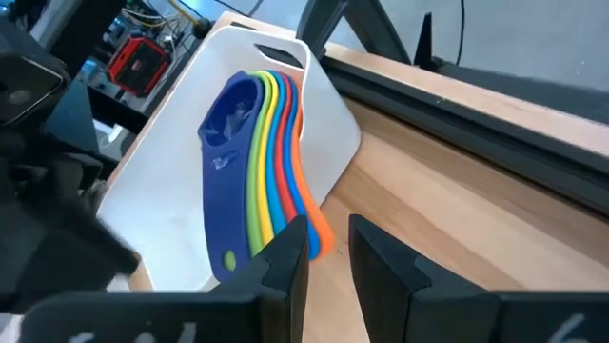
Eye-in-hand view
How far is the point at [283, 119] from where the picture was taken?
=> 170 millimetres
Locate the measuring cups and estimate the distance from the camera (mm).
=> [253, 163], 160 millimetres
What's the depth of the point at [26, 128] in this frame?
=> 169 millimetres
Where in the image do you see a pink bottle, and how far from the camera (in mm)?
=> I can't find the pink bottle in this picture.
